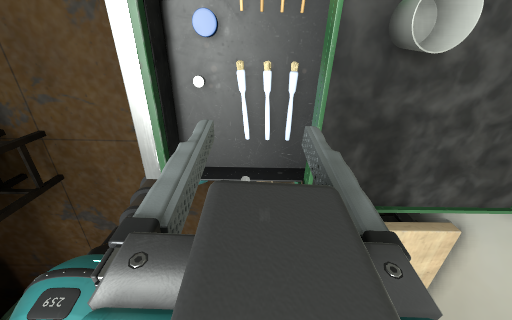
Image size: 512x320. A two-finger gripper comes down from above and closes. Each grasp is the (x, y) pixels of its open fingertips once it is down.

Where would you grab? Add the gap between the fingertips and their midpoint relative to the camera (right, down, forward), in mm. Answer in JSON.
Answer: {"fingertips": [[229, 99], [257, 97]], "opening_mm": 58, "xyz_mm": [-26, -130, 455]}

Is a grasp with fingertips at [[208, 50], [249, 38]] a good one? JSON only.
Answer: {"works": false, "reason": "misses"}

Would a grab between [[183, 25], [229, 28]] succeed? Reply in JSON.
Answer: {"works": true}

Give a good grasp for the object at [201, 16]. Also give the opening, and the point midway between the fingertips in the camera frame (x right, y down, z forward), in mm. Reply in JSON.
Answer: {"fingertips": [[199, 41], [214, 4]], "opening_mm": 66, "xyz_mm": [-90, -249, 393]}

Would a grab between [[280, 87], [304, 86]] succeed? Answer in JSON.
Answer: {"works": true}

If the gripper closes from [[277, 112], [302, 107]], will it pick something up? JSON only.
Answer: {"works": true}

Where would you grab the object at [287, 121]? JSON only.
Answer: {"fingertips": [[280, 98], [301, 98]]}

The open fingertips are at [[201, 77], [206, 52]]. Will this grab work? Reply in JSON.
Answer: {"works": false, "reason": "finger_hits_object"}

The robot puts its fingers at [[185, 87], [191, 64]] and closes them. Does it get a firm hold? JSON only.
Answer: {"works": false, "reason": "misses"}

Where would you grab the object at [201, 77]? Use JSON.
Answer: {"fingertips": [[193, 69], [205, 90]]}

